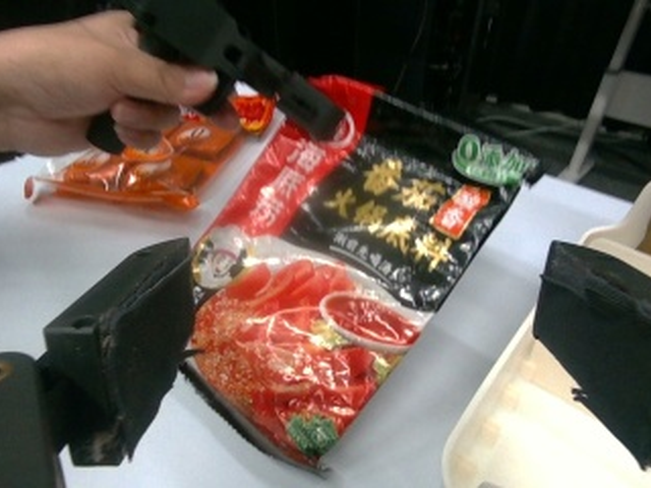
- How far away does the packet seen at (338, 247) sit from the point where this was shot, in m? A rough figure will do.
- Its depth is about 0.24 m.
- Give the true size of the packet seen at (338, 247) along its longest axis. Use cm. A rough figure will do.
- It measures roughly 19 cm.
